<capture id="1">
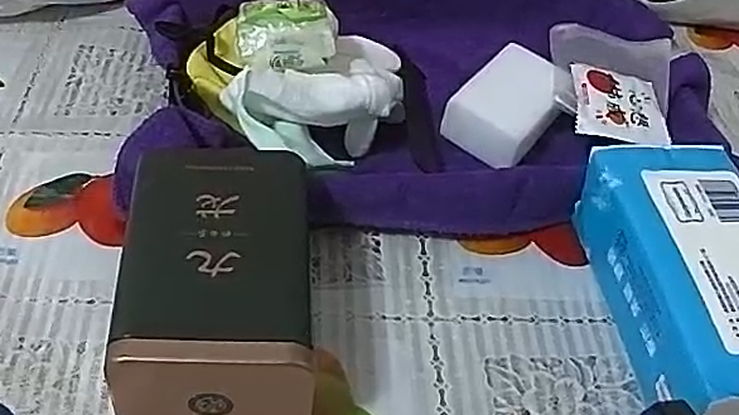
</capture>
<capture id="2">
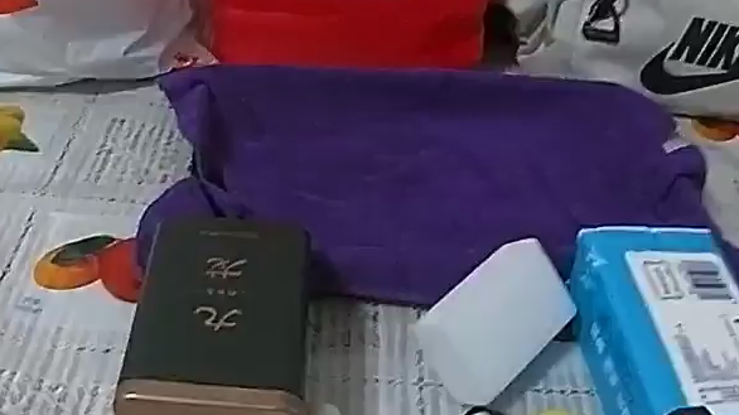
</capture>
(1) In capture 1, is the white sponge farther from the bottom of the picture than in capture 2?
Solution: Yes
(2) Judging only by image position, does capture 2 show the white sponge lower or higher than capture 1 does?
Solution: Lower
